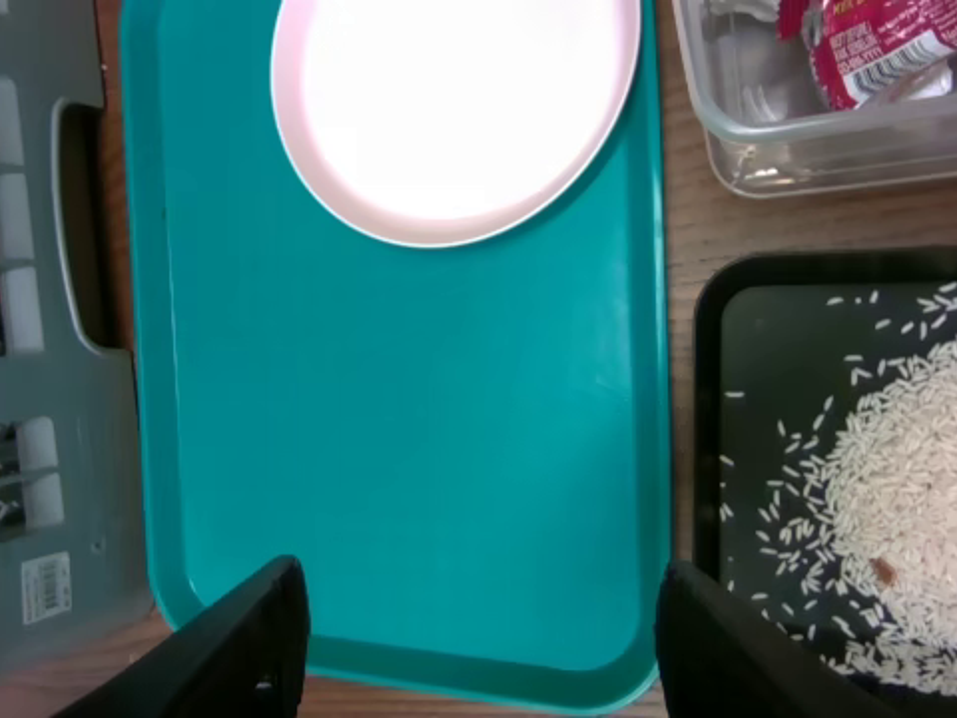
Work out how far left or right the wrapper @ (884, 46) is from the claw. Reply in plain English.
Looks like 13.5 cm to the right.
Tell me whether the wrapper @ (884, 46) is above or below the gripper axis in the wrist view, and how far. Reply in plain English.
Jog 7.6 cm up.
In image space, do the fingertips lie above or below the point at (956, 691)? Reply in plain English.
In the shot, the fingertips are above the point at (956, 691).
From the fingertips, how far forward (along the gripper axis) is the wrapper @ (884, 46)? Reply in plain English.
About 16.8 cm.
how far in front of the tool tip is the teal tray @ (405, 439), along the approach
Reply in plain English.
About 21.8 cm, forward only.
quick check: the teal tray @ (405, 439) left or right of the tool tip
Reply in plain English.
Left!
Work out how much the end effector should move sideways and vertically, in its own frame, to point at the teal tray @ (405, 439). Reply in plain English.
It's 4.0 cm to the left and 10.9 cm down in the gripper's frame.
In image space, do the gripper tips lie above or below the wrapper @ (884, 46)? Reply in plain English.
In the photo, the gripper tips are below the wrapper @ (884, 46).
